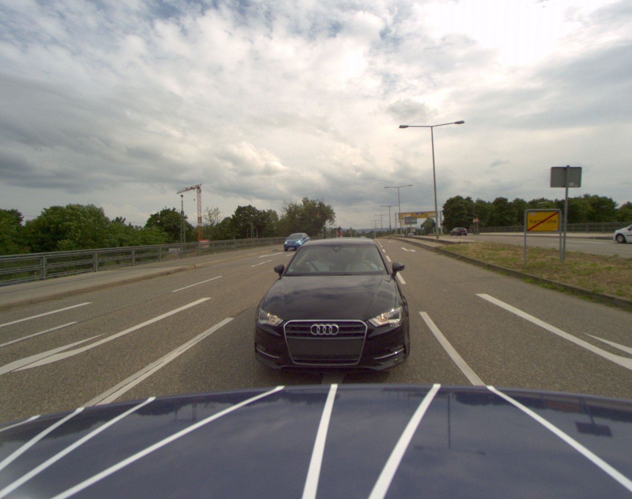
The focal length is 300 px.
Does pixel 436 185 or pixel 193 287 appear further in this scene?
pixel 436 185

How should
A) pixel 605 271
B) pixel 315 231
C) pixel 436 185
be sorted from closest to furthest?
pixel 605 271 < pixel 436 185 < pixel 315 231

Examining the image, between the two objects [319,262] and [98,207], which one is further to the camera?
[98,207]

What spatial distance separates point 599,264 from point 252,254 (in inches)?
788

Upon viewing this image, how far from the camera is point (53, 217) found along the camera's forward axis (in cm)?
7120

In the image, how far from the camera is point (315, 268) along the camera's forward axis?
6128mm

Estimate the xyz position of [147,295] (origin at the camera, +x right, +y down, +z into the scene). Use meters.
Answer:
(-5.09, 1.36, 9.75)

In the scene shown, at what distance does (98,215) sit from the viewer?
72.7 metres

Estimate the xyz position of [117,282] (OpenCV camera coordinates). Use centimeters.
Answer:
(-741, 120, 1205)

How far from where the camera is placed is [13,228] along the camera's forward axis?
229ft

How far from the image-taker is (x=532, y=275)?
835 centimetres

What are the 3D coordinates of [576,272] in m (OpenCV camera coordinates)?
(7.18, 0.63, 7.93)

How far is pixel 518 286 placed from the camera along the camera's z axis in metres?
7.84

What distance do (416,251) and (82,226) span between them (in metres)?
74.6

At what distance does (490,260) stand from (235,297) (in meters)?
9.49

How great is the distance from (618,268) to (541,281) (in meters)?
2.30

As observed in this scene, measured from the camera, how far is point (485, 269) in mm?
10542

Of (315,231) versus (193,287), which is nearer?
(193,287)

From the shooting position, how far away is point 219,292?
9.19m

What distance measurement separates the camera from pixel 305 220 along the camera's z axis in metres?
71.9

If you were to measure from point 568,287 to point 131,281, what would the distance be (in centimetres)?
1401

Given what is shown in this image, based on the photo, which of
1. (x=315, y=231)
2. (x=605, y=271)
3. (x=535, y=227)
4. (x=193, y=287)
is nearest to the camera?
(x=605, y=271)

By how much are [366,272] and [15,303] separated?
32.2 ft
